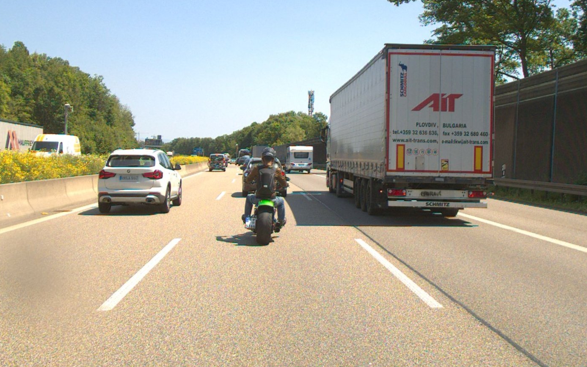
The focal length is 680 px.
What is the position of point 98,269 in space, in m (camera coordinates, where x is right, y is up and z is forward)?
(-2.62, -1.10, 9.18)

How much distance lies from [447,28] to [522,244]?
2097 inches

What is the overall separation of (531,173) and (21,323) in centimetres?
2652

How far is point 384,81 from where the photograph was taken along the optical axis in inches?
648

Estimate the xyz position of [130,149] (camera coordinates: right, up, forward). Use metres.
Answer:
(-4.23, 0.85, 17.67)

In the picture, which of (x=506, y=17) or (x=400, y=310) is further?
(x=506, y=17)

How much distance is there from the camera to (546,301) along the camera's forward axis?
7508 mm

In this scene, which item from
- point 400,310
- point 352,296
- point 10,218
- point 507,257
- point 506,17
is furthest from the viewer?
point 506,17

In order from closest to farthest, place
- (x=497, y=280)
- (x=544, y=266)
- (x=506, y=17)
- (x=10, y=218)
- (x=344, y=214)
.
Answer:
1. (x=497, y=280)
2. (x=544, y=266)
3. (x=10, y=218)
4. (x=344, y=214)
5. (x=506, y=17)

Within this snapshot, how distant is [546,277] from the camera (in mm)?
9006

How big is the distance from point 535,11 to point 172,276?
162ft

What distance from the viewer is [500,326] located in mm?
6339

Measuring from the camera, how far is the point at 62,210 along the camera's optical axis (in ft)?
63.1

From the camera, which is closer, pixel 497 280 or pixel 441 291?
pixel 441 291

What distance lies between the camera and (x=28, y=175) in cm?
1852

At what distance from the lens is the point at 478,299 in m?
7.64

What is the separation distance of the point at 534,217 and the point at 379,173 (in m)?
4.47

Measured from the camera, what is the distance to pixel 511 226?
15.6 meters

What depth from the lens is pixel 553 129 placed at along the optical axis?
2755cm

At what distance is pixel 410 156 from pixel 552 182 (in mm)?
10880

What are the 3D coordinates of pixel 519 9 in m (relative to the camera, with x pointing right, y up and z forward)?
(18.28, 13.37, 55.13)

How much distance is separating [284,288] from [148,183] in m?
9.85
